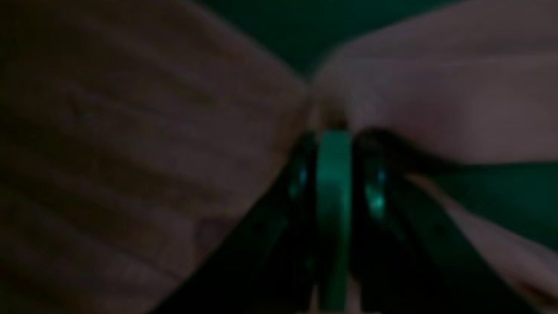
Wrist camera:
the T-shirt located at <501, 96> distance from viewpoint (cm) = 17.3
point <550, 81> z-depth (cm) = 17.6
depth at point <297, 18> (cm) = 19.3
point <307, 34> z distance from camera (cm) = 19.2
